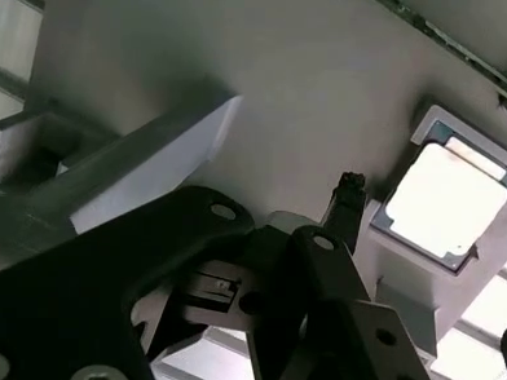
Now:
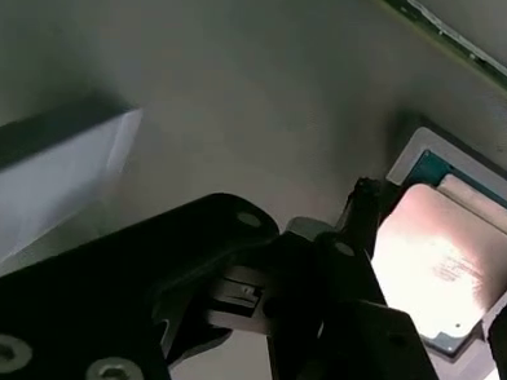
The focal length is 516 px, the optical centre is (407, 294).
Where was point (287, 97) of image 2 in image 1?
[342, 86]
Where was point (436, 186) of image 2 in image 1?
[444, 145]
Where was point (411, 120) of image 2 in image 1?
[427, 101]
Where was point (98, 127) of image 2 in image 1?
[220, 107]
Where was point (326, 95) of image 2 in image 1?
[369, 84]
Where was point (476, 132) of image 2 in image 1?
[470, 109]
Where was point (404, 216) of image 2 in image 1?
[422, 166]
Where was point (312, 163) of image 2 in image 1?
[357, 132]
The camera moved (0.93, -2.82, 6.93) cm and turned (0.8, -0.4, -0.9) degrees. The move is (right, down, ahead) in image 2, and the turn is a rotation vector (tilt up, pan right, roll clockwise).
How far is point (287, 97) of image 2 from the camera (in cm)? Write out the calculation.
In image 1: (342, 86)
Lens distortion: small
With the camera's turn undone = (342, 86) rotated by (-0.8, 0.4, 0.9) degrees = (349, 94)
Shift in x = 349 − 287 = 62 px
Pixels from centre = 349 − 407 = -58 px
Depth = (focal length × move right − pixels from centre × move ahead) / shift = (516 × 0.93 − (-58) × 6.93) / 62 = (479.88 − (-401.94)) / 62 = 881.82 / 62 = 14.2 cm
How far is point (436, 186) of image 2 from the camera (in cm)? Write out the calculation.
In image 1: (444, 145)
Lens distortion: small
With the camera's turn undone = (444, 145) rotated by (-0.8, 0.4, 0.9) degrees = (450, 153)
Shift in y = 153 − 186 = -33 px
Pixels from centre = 153 − 294 = -141 px
Depth = (focal length × move down − pixels from centre × move ahead) / shift = (516 × (-2.82) − (-141) × 6.93) / (-33) = (-1455.12 − (-977.13)) / (-33) = -477.99 / (-33) = 14.5 cm
